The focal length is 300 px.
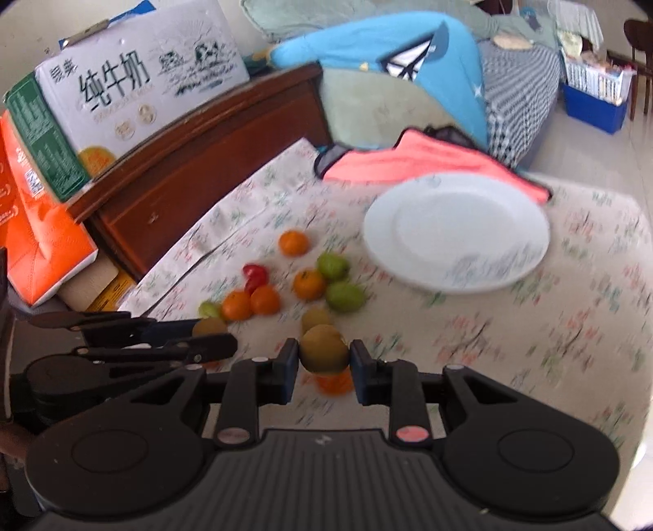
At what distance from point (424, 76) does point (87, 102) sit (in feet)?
1.570

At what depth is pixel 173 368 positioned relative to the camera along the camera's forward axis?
0.131 m

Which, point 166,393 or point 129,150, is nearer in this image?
point 166,393

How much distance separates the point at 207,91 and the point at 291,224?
0.282 meters

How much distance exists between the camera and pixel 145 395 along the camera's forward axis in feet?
0.225

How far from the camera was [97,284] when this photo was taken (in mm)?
447

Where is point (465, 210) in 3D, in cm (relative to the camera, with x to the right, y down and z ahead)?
(16.4, -7.4, 31.6)

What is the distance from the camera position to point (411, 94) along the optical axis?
405 millimetres

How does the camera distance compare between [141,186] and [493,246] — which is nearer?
[493,246]

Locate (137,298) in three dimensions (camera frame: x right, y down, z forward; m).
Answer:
(-0.257, 0.033, 0.367)

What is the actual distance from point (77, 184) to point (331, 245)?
343 mm

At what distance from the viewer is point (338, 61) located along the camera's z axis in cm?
44.2

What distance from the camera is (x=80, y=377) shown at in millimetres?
99

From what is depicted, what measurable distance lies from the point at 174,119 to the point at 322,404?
1.432ft

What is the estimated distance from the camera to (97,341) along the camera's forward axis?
161 millimetres

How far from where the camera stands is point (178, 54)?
1.136ft

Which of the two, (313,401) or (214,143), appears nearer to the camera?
(313,401)

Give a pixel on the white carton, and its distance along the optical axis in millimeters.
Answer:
(139, 78), 312 millimeters
